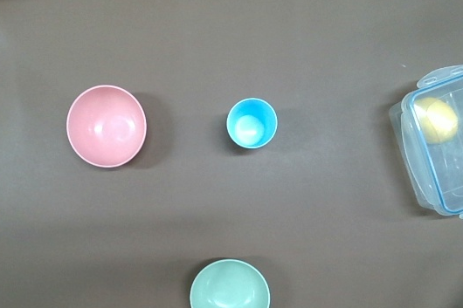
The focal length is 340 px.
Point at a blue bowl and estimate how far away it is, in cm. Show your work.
Pixel: (252, 122)
Edges: (226, 123), (277, 123)
Size in the image = 277 - 226 = 51 px
Real size ≈ 8.2 cm
Depth = focal length * real size / size in the image = 340 * 8.2 / 51 = 54.7 cm
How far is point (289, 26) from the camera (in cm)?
57.5
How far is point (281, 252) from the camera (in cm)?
60.9
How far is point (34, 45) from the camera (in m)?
0.603
